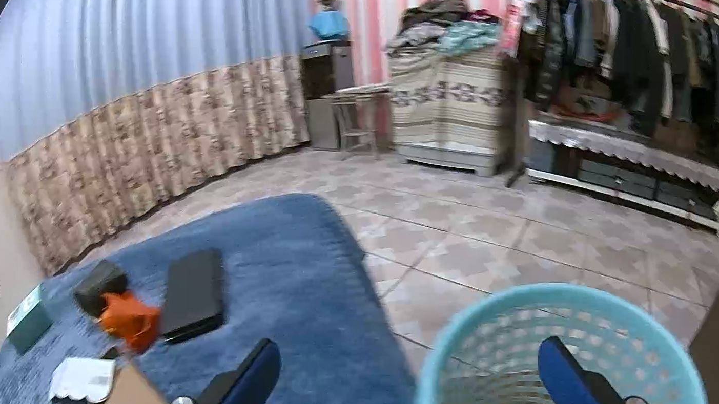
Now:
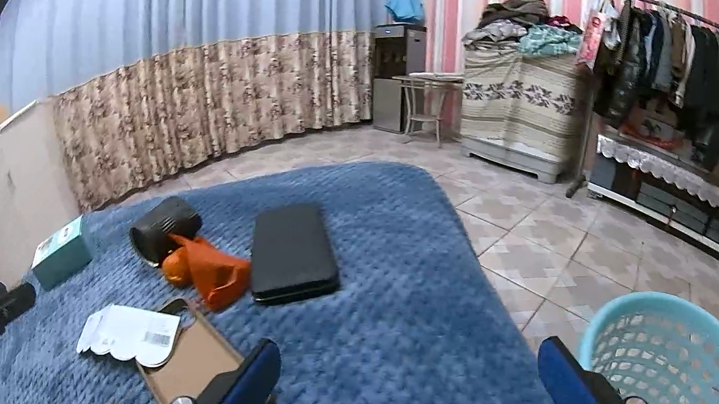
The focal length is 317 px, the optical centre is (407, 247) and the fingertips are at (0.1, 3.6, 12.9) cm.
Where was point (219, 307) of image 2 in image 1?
[142, 349]
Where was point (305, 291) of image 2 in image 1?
[198, 328]
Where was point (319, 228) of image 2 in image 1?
[214, 271]
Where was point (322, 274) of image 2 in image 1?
[210, 312]
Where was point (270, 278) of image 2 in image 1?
[174, 321]
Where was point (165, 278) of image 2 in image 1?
[105, 331]
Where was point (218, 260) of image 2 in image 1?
[135, 311]
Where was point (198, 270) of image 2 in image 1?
[121, 322]
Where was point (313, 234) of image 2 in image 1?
[207, 277]
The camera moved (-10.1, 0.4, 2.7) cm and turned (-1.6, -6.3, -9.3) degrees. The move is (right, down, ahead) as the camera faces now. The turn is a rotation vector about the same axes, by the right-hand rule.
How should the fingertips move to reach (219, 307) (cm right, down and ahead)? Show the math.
Match in image 1: (142, 349)
Lens distortion: too large to triangulate
Estimated depth ≈ 23.1 cm
Right of the camera ≈ -16.0 cm
Down from the camera ≈ 5.1 cm
From the fingertips = (right, down, depth) - fingertips = (-16.0, 5.1, 23.1) - (0.1, 3.6, 12.9) = (-16.1, 1.5, 10.2) cm
Between the fingers? no
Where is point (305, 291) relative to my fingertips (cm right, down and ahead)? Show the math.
Match in image 1: (198, 328)
Lens distortion: too large to triangulate
Estimated depth ≈ 24.7 cm
Right of the camera ≈ -8.4 cm
Down from the camera ≈ 3.6 cm
From the fingertips = (right, down, depth) - fingertips = (-8.4, 3.6, 24.7) - (0.1, 3.6, 12.9) = (-8.5, 0.0, 11.8) cm
Between the fingers? no
